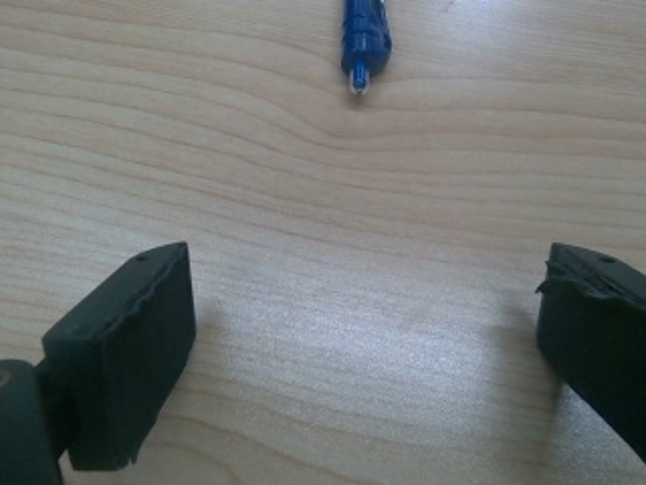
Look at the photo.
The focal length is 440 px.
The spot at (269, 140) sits 13.1 cm from the camera.
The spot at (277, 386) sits 9.8 cm from the camera.
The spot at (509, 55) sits 14.8 cm from the camera.
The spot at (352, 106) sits 13.8 cm from the camera.
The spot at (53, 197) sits 12.2 cm from the camera.
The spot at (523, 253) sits 11.4 cm from the camera.
